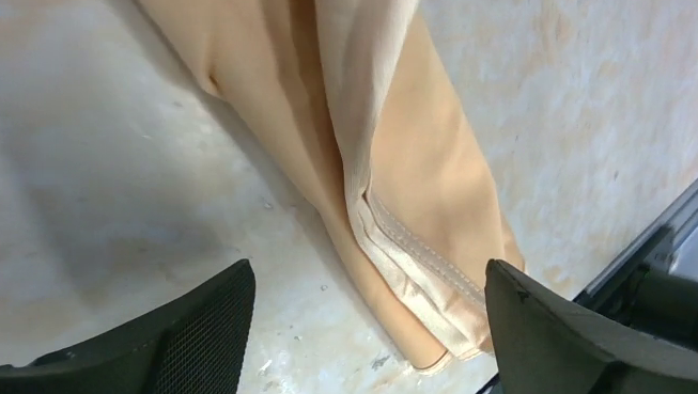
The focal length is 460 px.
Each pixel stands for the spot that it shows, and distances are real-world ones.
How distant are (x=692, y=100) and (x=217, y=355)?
519 mm

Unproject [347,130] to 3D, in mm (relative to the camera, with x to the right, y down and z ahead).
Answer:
(0, -22, 155)

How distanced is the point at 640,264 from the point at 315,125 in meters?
0.40

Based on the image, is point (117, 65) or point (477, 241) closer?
point (117, 65)

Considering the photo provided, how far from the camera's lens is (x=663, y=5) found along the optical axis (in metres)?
0.35

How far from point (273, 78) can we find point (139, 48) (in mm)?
38

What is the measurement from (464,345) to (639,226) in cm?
30.8

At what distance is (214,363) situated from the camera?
11.0cm

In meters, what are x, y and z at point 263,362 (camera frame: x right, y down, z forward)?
(-0.033, 0.064, 0.178)

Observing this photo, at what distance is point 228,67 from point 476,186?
11.9 cm

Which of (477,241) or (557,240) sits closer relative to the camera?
(477,241)

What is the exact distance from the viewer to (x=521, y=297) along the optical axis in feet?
0.36

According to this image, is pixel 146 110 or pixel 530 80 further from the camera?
pixel 530 80

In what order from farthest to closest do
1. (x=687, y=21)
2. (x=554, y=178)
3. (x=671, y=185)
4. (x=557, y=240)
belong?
1. (x=671, y=185)
2. (x=687, y=21)
3. (x=557, y=240)
4. (x=554, y=178)

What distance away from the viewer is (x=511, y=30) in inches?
9.18

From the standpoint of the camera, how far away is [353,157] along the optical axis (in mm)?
158

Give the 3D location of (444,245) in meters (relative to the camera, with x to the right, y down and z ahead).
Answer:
(0.041, 0.021, 0.198)

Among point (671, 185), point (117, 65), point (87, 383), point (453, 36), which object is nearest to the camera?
point (87, 383)

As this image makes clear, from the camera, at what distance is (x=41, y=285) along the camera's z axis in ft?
0.41

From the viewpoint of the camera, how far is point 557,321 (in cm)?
9.0

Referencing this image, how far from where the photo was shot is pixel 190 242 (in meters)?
0.15

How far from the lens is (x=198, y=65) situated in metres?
0.14

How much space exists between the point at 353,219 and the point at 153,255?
0.07 metres
